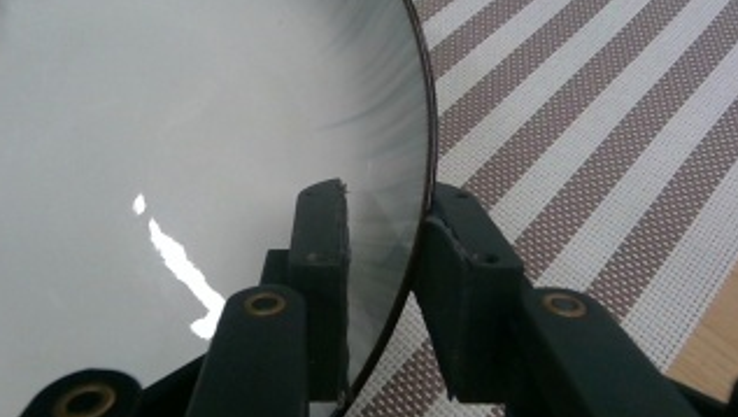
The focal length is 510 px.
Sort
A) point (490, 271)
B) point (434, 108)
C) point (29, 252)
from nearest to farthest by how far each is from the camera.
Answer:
point (490, 271) < point (434, 108) < point (29, 252)

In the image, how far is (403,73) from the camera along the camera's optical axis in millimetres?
100

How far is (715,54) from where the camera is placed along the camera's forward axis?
19.0cm

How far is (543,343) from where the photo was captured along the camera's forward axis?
6.4 cm

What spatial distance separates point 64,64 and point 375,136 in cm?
9.9

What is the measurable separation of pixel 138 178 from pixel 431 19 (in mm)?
128

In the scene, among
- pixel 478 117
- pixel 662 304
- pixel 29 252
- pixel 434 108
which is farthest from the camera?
pixel 478 117

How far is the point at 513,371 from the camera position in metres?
0.072

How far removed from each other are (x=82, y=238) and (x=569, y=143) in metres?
0.146

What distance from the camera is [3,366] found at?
0.104m

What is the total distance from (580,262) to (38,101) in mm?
159

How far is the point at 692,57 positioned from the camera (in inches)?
7.44

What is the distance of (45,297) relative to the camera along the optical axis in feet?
0.368

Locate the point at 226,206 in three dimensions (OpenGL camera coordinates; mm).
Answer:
(-34, 1, -119)

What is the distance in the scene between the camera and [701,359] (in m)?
0.134

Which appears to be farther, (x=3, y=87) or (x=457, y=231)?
(x=3, y=87)

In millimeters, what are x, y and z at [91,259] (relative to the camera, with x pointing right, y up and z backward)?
(-66, -12, -117)

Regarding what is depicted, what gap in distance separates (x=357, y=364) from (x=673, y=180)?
0.414 ft

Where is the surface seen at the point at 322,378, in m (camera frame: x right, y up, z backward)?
(-0.007, -0.025, -0.076)

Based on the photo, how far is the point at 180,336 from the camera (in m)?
0.107

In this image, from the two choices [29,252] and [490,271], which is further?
[29,252]

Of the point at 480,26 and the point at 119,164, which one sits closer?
the point at 119,164
